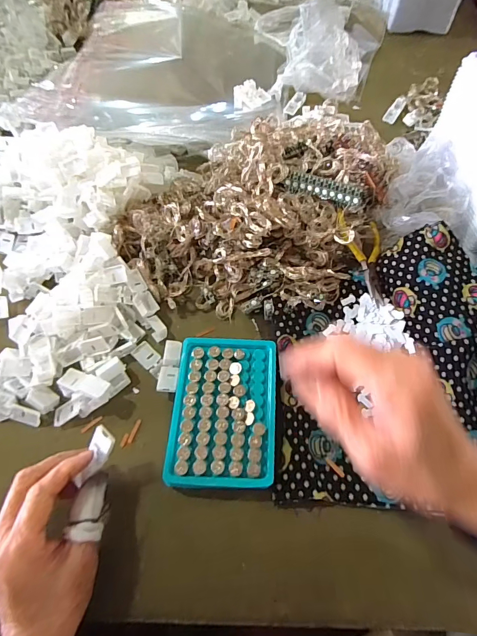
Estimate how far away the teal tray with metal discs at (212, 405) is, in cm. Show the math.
Edges: (219, 338), (219, 489)
Real size ≈ 14.9 cm
Size in the image = 489 − 338 = 151 px
Focal length ≈ 370 px
Distance from the camera = focal length × real size ÷ size in the image = 370 × 14.9 ÷ 151 = 36.5 cm
